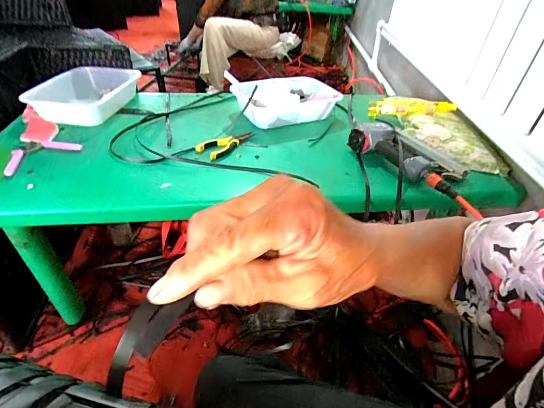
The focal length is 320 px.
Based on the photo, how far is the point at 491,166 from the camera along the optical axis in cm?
73.4

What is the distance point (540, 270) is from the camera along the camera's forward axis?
226 mm

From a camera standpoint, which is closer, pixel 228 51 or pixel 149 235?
pixel 149 235

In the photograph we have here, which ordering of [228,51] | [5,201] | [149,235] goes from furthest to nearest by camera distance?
[228,51] → [149,235] → [5,201]

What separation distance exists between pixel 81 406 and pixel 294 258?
11.9 cm

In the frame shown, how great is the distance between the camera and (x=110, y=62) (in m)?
0.99

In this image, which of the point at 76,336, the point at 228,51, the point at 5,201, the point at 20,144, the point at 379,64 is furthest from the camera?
the point at 228,51

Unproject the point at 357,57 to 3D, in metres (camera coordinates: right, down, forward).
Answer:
(0.465, -0.799, 1.732)

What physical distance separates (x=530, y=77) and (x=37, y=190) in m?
1.02

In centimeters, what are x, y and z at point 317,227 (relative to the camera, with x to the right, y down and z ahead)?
(2.1, 1.1, 14.9)

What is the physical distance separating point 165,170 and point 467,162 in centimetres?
68.1

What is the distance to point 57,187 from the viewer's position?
0.62m

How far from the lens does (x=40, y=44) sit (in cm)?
93.9

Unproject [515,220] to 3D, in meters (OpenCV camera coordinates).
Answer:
(0.200, 0.013, 0.261)

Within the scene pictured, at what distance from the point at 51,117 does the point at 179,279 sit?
90.7 cm

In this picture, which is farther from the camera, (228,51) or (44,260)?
(228,51)

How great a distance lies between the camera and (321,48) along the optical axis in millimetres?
2499

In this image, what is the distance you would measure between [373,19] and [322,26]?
0.52m

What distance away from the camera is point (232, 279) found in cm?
14.8

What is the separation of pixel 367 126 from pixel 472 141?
270 millimetres

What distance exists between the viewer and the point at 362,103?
38.12 inches

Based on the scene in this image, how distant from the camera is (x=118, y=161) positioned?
703mm
